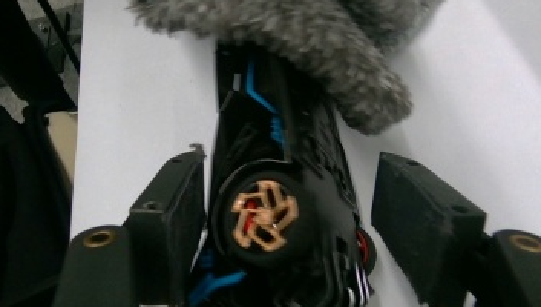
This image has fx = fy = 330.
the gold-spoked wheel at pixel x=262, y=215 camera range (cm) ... 7.1
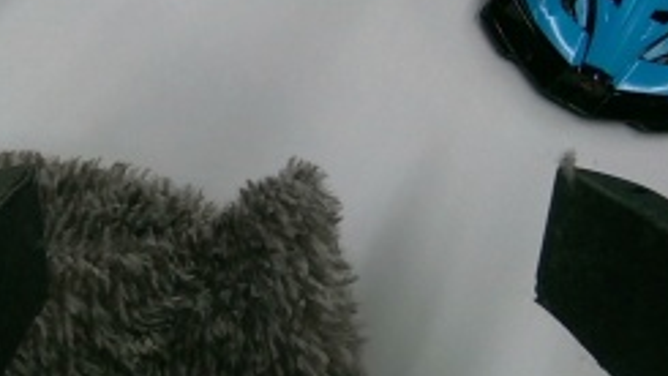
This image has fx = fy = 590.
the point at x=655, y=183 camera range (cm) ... 17.8
